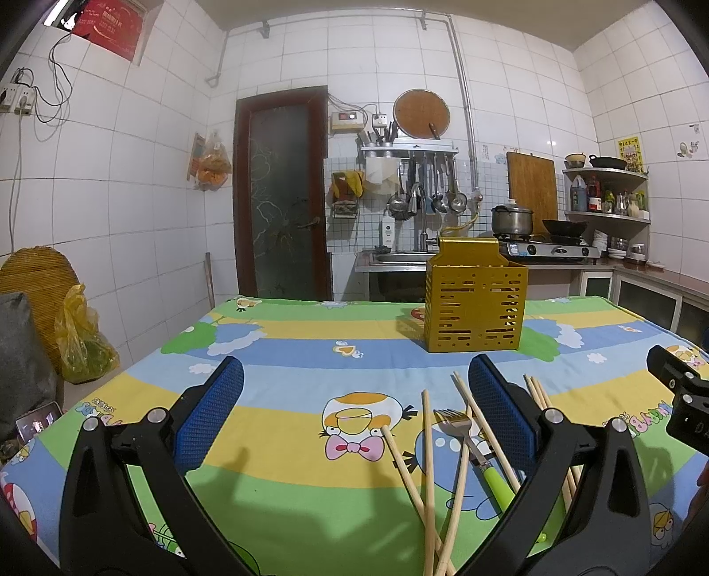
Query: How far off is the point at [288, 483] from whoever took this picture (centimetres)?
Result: 16.9 centimetres
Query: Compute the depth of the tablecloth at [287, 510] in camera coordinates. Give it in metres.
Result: 0.142 metres
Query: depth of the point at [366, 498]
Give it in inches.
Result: 6.1 inches
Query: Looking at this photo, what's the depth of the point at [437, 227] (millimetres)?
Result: 1589 millimetres
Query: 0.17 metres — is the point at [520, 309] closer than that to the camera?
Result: nope
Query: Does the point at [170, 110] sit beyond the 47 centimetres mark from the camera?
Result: yep
